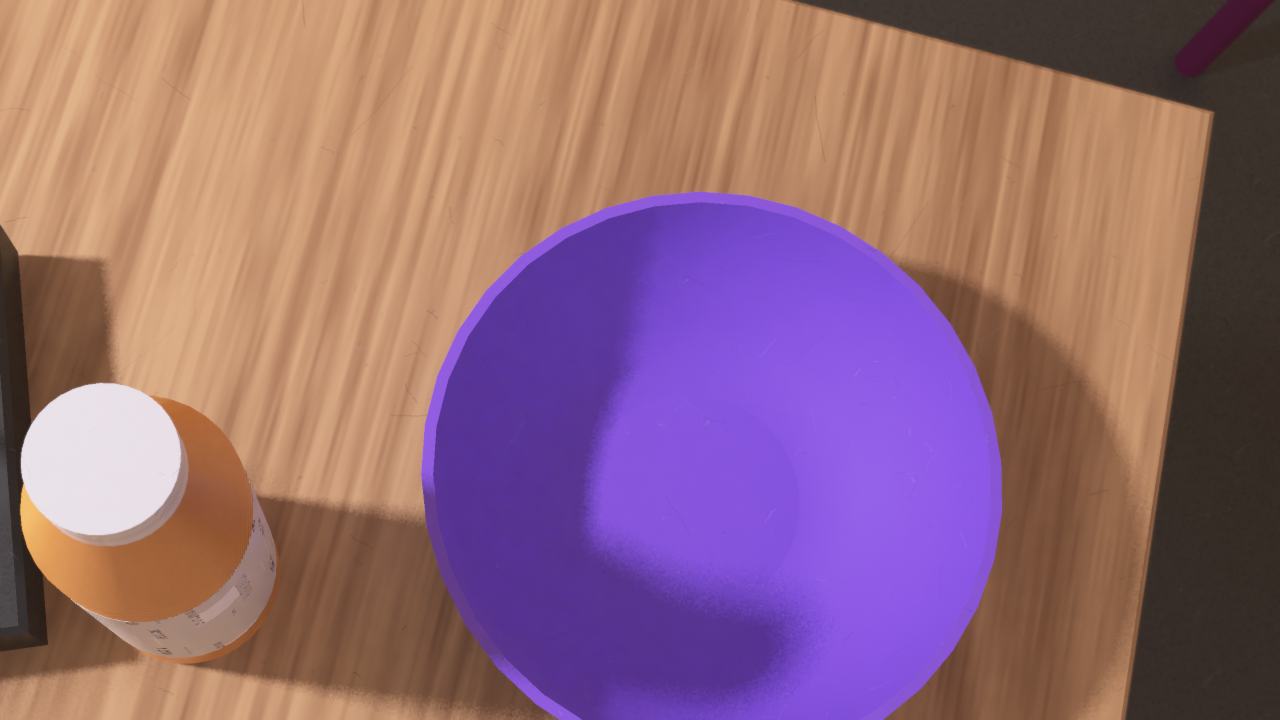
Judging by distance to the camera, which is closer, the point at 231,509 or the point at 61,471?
the point at 61,471

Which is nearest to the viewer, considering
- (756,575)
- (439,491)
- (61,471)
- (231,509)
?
(61,471)

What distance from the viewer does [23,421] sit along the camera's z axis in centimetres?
48.9

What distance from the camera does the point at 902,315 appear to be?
0.500 m

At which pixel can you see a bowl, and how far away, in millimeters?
(711, 469), 518 millimeters

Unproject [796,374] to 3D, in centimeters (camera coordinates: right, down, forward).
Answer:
(4.5, 0.4, 52.3)

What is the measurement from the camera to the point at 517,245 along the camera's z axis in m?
0.533

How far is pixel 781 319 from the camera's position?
20.41 inches

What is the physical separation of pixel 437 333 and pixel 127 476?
0.177 meters

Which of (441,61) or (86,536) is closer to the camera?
(86,536)

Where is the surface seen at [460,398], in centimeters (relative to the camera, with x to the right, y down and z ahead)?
(-4.7, 1.0, 48.1)

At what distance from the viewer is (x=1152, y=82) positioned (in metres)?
1.607

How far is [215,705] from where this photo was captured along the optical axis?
488 mm

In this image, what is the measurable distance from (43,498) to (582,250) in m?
0.183

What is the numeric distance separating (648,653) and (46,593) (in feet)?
0.533

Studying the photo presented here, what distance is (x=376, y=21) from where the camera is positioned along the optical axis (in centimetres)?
54.6

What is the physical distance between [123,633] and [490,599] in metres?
0.093

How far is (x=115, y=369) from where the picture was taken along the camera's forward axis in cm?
50.9
